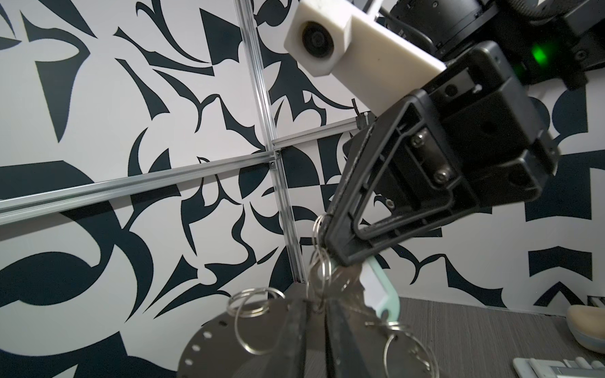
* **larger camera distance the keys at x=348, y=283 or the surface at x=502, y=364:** the surface at x=502, y=364
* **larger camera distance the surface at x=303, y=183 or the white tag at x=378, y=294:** the surface at x=303, y=183
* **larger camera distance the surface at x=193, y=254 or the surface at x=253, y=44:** the surface at x=253, y=44
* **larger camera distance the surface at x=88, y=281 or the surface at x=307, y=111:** the surface at x=307, y=111
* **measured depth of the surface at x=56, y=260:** 37 centimetres
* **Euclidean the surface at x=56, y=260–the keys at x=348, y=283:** 48 centimetres
